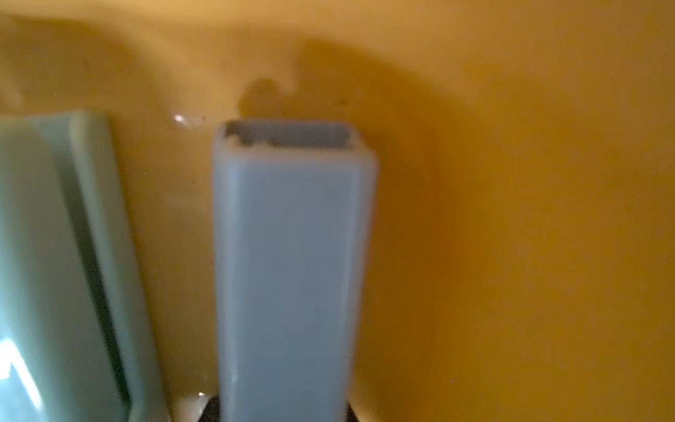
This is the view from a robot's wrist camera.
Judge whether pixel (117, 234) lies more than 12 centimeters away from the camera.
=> no
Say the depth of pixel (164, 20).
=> 6.0 centimeters
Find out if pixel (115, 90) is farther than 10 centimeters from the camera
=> no
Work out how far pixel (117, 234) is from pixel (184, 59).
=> 3.5 centimeters
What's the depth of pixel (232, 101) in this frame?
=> 6.9 centimeters
